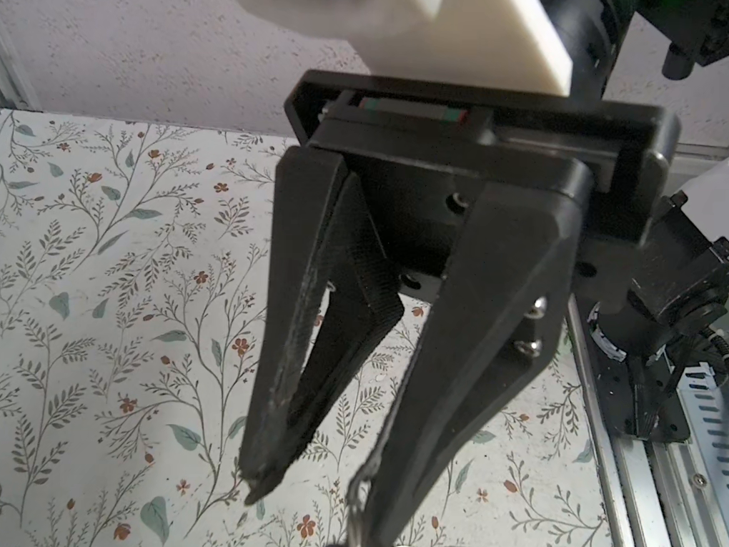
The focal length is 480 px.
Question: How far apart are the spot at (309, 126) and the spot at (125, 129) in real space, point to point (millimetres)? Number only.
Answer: 577

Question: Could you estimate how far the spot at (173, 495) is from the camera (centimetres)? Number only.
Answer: 36.8

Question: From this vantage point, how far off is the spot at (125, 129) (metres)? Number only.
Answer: 0.626

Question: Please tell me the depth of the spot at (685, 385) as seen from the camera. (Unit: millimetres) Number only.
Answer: 457

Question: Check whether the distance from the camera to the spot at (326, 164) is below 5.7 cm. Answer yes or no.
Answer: no

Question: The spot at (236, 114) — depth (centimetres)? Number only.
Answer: 69.7

